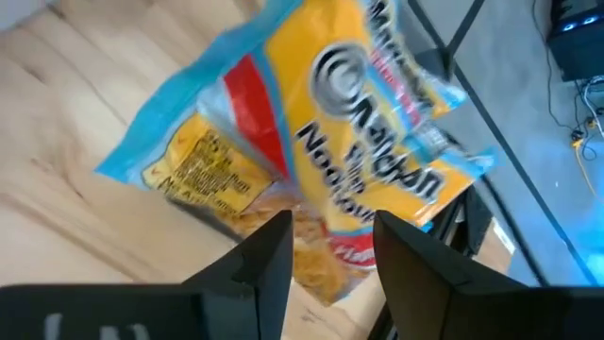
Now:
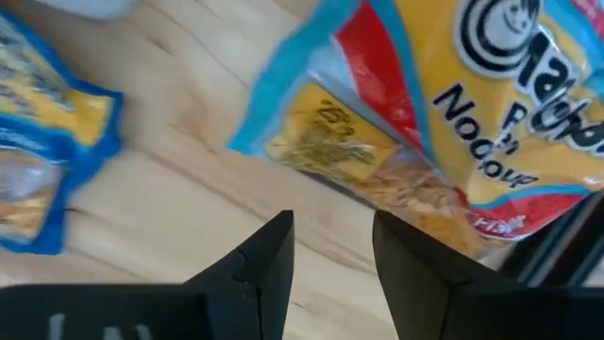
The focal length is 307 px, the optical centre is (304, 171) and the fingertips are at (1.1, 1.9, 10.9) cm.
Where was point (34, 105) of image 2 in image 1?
out of view
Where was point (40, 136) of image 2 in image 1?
out of view
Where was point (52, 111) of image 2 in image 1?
out of view
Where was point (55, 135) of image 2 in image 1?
out of view
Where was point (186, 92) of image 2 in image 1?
[58, 126]
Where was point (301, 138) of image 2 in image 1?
[181, 166]
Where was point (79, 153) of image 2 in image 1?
out of view
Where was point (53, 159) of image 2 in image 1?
out of view
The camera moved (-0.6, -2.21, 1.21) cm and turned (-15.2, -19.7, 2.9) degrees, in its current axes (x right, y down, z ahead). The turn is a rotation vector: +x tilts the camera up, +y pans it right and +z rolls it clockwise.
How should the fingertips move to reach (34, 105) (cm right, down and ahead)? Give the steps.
Match in image 1: out of view, so can't triangulate
Depth by eye ~ 15.4 cm
Right of the camera ~ -13.8 cm
Down from the camera ~ -3.4 cm
From the fingertips = (right, down, depth) - fingertips = (-13.8, -3.4, 15.4) - (1.1, 1.9, 10.9) = (-14.9, -5.3, 4.5) cm
Is that point where the fingertips would close? no
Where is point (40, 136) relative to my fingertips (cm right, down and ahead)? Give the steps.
Match in image 1: out of view, so can't triangulate
Depth by eye ~ 15.8 cm
Right of the camera ~ -13.9 cm
Down from the camera ~ -1.8 cm
From the fingertips = (right, down, depth) - fingertips = (-13.9, -1.8, 15.8) - (1.1, 1.9, 10.9) = (-15.0, -3.7, 4.9) cm
Is that point where the fingertips would close? no
